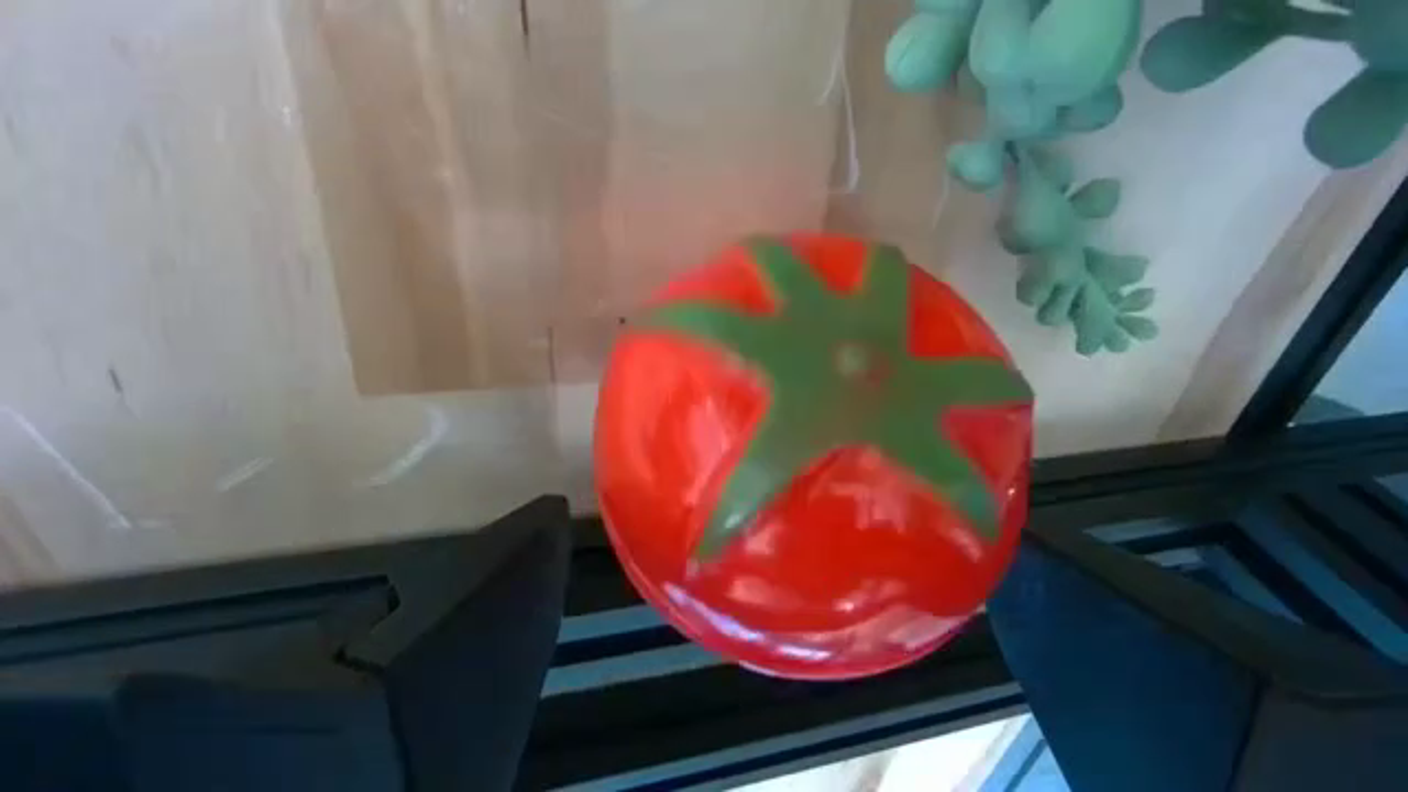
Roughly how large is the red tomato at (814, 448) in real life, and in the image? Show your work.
True span: about 5.5 cm
Edges: (814, 234), (814, 678)
Apparent span = 678 - 234 = 444 px
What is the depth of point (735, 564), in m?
0.078
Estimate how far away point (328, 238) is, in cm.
10.4
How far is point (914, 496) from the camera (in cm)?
7.5
